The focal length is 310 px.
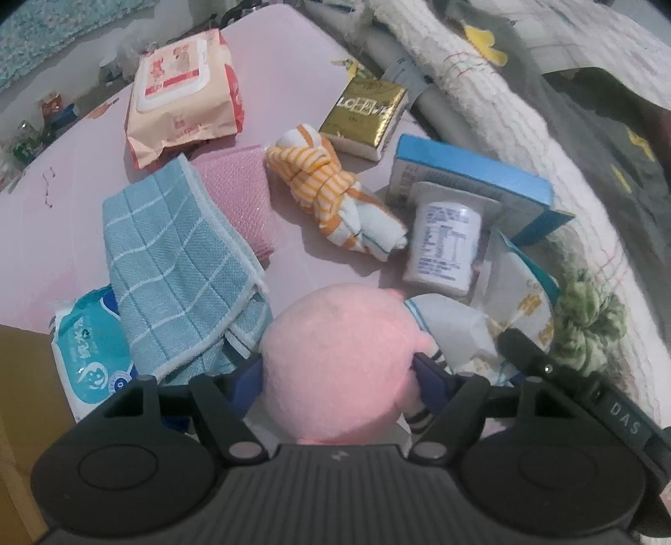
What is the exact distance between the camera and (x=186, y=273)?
17.7 cm

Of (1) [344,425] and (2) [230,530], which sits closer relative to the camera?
(2) [230,530]

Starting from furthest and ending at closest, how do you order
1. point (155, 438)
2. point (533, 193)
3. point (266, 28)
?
1. point (266, 28)
2. point (533, 193)
3. point (155, 438)

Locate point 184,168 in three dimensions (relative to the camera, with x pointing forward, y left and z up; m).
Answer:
(0.194, 0.111, 0.084)

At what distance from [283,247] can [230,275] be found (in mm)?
65

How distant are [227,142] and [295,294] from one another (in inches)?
6.31

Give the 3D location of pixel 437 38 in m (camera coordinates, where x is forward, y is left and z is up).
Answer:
(0.218, -0.094, 0.237)

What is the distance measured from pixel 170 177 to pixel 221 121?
0.260ft

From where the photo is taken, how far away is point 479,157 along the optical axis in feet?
0.540

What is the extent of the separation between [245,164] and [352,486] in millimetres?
225

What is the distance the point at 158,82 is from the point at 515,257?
0.346 m

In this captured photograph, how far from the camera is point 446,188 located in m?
0.177

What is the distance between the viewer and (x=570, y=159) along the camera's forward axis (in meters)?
0.212

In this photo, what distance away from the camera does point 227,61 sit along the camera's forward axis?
0.240 metres

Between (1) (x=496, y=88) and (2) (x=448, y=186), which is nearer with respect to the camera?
(2) (x=448, y=186)

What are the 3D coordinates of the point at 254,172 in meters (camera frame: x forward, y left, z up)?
(0.218, 0.063, 0.086)

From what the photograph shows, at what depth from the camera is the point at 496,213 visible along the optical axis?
0.627 feet

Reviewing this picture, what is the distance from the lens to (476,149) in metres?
0.232

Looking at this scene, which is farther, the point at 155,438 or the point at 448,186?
the point at 448,186

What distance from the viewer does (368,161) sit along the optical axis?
9.73 inches

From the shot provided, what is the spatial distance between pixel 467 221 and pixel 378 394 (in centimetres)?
12.7

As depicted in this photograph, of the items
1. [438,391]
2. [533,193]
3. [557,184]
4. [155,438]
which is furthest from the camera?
[557,184]

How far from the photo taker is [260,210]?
0.214 meters
